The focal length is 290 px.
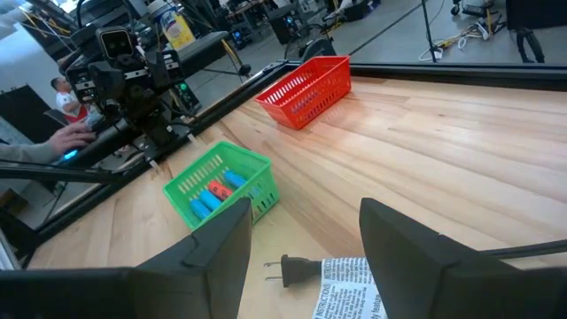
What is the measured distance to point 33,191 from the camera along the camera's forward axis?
16.081 ft

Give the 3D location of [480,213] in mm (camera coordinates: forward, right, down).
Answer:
(222, 157, 41)

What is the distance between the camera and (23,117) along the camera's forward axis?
458.7cm

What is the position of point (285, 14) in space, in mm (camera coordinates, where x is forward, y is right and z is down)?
(4977, 88, -2561)

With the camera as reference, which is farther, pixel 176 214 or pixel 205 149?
pixel 205 149

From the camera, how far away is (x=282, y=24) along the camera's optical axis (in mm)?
5071

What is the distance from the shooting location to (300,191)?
0.35 meters

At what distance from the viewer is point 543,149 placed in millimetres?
240

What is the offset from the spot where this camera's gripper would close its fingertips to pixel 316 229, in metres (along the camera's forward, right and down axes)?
(0.180, 0.026, 0.050)

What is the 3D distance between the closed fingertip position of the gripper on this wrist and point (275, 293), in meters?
0.17

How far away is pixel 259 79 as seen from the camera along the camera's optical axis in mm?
790

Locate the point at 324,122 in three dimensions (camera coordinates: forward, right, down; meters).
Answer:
(0.455, 0.070, -0.061)

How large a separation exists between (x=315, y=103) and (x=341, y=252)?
0.28 m

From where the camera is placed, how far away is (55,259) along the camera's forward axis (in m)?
0.53

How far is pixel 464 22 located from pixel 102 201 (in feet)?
10.05

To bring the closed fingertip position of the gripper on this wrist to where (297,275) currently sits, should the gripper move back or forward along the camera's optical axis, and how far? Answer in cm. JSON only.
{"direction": "forward", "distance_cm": 13.4}

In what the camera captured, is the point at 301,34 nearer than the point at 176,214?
No

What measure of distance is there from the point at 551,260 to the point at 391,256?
6.74 inches

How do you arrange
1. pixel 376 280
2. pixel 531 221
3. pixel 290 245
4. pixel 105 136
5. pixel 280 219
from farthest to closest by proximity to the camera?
pixel 105 136, pixel 280 219, pixel 290 245, pixel 531 221, pixel 376 280

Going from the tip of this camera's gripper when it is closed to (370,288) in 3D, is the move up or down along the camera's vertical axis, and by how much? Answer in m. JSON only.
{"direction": "down", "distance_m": 0.075}

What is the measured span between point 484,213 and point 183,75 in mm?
526

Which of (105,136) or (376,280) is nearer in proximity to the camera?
(376,280)

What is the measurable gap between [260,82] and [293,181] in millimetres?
449

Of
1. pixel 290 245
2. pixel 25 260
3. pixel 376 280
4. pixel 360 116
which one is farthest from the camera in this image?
pixel 25 260

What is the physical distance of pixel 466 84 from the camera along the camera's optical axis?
0.36 metres

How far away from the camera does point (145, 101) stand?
620mm

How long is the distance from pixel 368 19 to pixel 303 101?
4233mm
